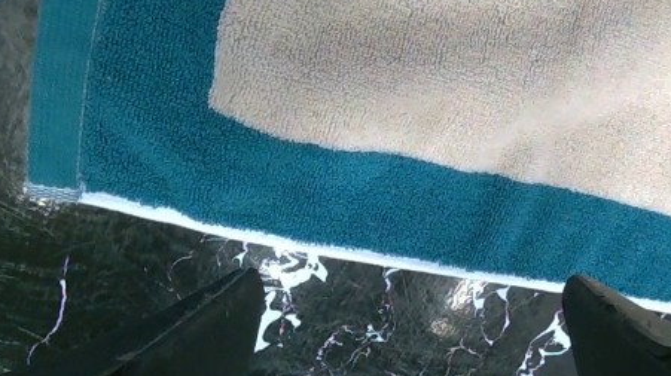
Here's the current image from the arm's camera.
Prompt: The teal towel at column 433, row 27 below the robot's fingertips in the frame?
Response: no

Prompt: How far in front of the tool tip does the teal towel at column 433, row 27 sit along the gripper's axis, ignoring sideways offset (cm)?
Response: roughly 10.7 centimeters

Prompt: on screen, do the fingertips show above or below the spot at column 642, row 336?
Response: above

